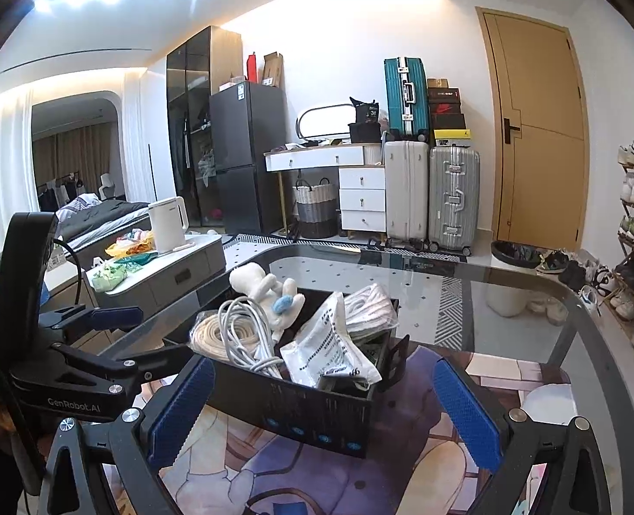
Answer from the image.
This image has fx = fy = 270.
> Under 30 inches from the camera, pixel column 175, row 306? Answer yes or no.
yes
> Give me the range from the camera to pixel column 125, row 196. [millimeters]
2968
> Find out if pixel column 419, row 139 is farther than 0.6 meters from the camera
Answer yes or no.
yes
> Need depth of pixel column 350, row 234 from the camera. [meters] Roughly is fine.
2.07
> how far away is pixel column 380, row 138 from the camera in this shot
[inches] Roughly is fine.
69
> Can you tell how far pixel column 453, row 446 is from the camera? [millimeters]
145
